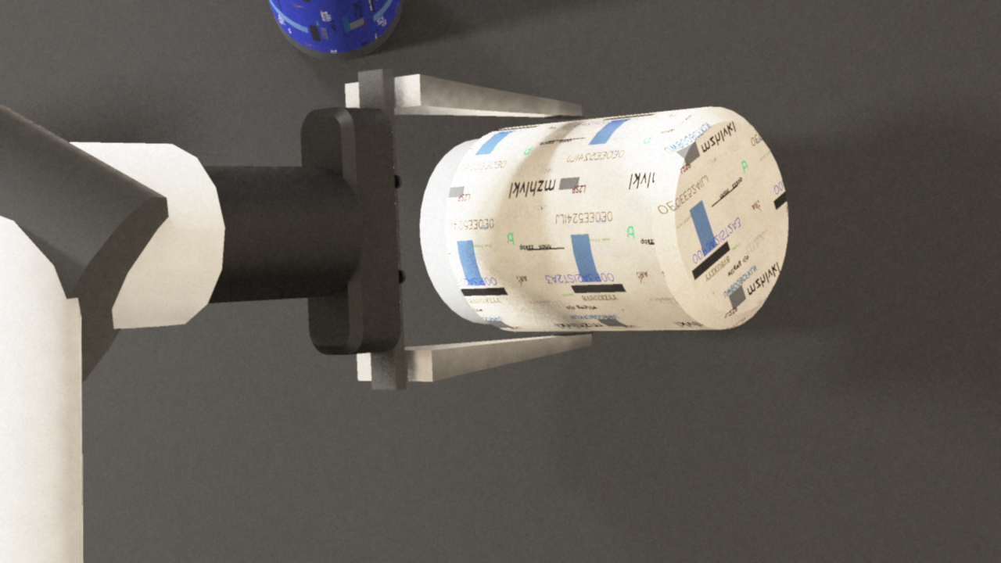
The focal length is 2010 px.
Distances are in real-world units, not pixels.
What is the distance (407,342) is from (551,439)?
81mm

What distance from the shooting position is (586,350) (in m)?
0.93

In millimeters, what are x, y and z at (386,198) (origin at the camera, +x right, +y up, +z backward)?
(-40, 29, -710)

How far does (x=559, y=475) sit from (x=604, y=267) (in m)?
0.18

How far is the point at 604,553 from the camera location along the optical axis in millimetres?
917

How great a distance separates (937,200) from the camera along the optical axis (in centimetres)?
94.7

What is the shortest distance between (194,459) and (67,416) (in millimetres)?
404

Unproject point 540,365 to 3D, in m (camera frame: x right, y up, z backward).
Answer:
(0.019, -0.039, -0.932)

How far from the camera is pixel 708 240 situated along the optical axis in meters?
0.76

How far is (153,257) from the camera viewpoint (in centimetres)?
61.6

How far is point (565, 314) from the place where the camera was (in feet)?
2.63

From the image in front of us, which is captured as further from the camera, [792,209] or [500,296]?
[792,209]

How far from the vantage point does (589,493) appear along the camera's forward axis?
3.024 ft

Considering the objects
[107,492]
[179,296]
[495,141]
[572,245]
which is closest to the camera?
[179,296]

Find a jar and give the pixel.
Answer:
[608, 224]

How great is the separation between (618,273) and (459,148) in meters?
0.12

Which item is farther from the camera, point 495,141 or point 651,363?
point 651,363

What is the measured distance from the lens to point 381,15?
3.009 feet
